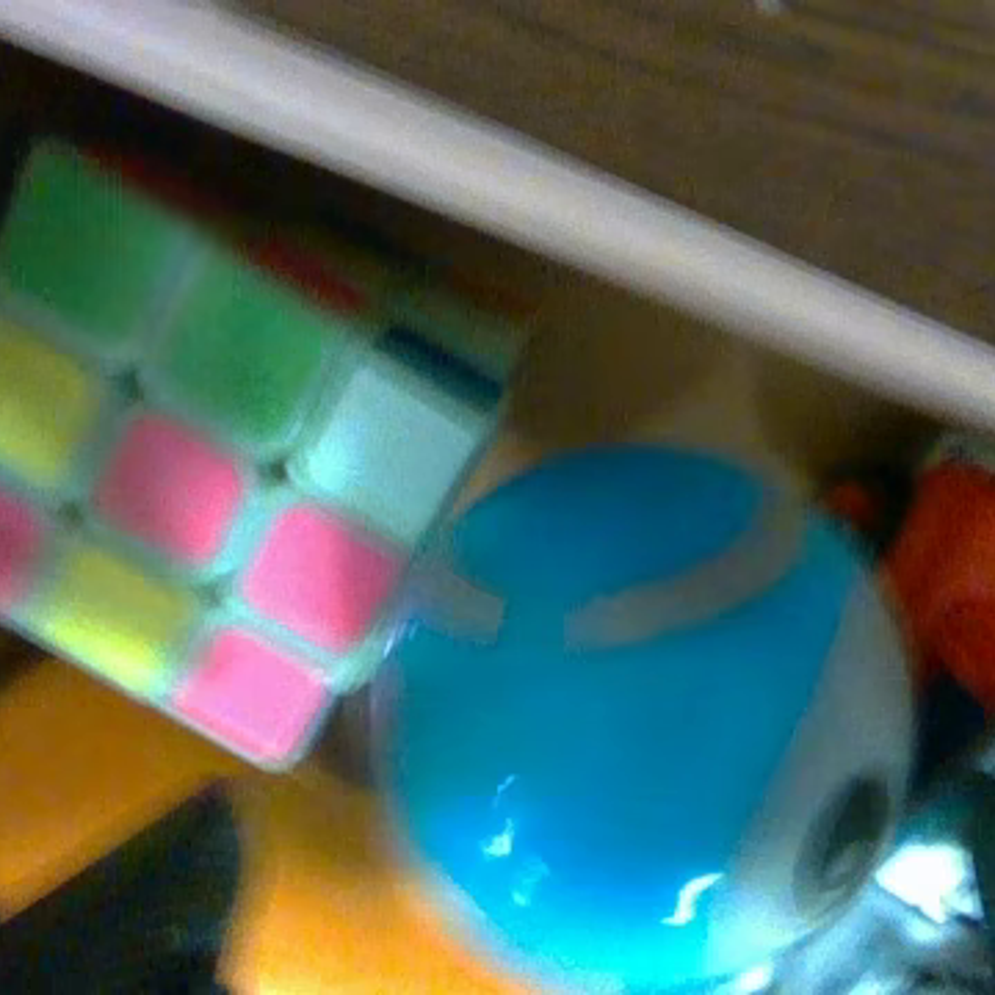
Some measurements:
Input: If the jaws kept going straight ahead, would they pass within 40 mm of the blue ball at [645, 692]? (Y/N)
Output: Y
